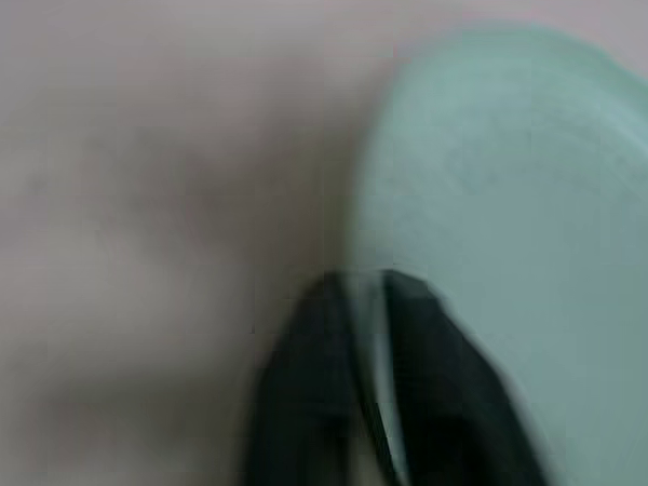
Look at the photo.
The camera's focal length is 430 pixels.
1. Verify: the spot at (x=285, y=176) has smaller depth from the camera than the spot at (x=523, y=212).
yes
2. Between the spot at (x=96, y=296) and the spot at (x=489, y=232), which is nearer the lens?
the spot at (x=96, y=296)
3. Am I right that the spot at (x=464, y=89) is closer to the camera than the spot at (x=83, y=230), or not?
no
